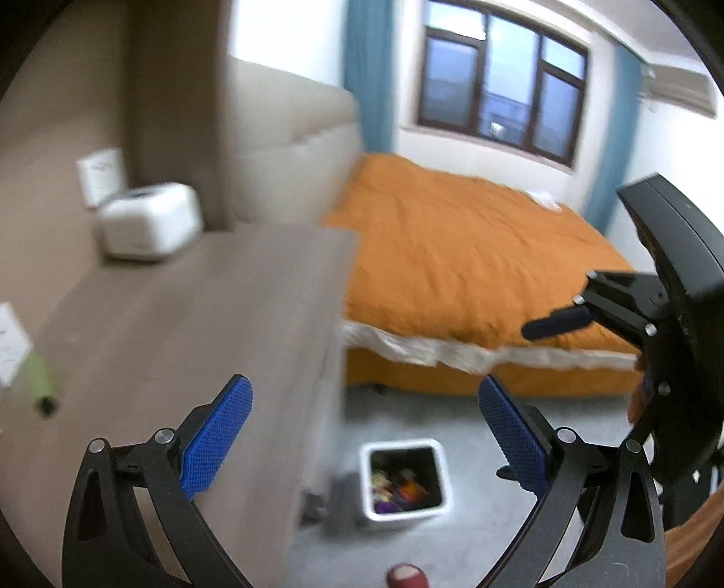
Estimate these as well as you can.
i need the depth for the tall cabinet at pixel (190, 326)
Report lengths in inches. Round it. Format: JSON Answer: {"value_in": 9}
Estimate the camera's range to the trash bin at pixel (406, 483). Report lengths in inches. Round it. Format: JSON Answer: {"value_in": 28}
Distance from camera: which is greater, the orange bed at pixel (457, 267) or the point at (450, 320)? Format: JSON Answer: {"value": "orange bed at pixel (457, 267)"}
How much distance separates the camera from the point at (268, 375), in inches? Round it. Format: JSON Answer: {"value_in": 8}
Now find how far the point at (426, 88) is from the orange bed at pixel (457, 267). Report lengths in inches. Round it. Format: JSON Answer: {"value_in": 74}
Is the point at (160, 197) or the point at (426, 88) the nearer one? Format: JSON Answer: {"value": "point at (160, 197)"}
